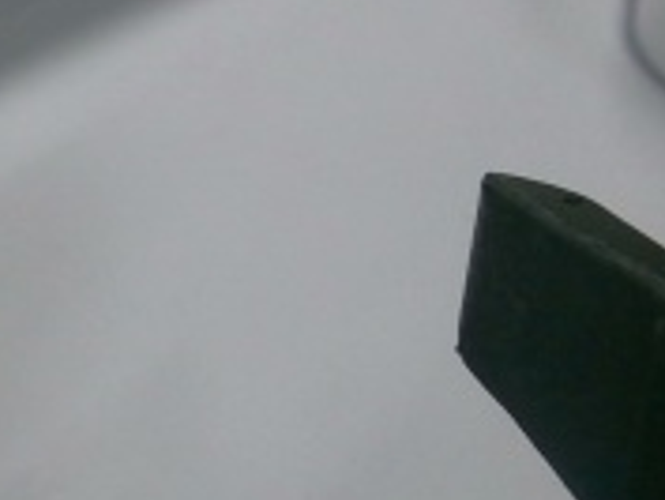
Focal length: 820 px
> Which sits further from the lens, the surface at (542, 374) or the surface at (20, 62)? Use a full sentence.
In terms of distance to the camera, between the surface at (20, 62) and the surface at (542, 374) the larger belongs to the surface at (20, 62).
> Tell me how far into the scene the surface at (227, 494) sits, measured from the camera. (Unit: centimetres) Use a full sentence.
From where the picture was taken, the surface at (227, 494) is about 19.7cm away.
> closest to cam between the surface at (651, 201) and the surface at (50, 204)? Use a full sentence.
Of the surface at (50, 204) and the surface at (651, 201), the one nearer the lens is the surface at (50, 204).
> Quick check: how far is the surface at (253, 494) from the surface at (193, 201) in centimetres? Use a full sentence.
A string stretched from the surface at (253, 494) to the surface at (193, 201) would measure 8.1cm.
